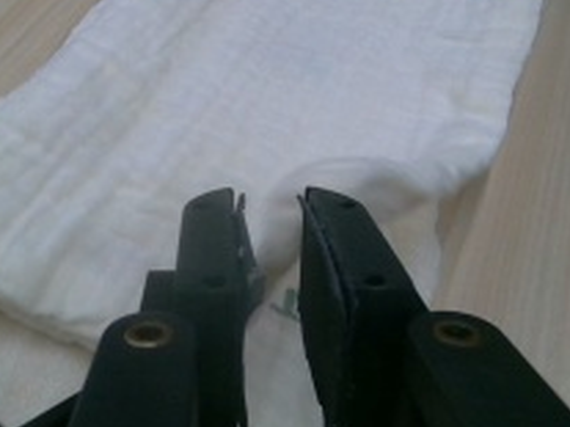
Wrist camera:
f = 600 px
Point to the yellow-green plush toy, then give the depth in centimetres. not in view
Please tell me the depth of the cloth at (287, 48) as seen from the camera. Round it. 21 cm
